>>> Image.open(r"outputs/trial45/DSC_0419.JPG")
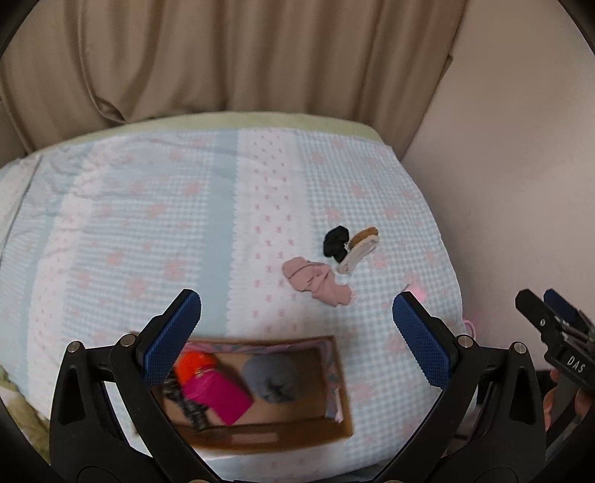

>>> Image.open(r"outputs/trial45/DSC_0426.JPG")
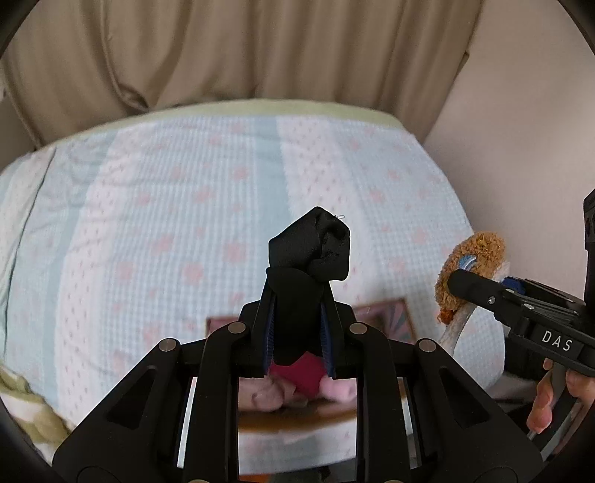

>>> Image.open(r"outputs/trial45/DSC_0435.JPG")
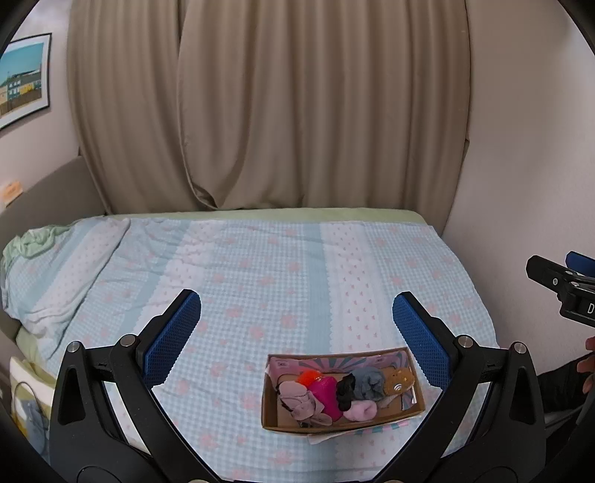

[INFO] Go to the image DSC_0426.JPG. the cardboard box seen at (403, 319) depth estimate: 0.350 metres.
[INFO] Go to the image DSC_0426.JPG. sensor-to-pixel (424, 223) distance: 0.575 metres.
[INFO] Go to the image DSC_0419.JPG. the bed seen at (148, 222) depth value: 0.482 metres.
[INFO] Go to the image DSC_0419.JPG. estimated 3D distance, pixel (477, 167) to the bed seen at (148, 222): 0.952 metres.
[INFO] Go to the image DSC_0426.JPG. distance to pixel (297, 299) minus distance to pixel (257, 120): -0.596 metres.
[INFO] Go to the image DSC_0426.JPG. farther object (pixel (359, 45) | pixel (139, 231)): Pixel (359, 45).
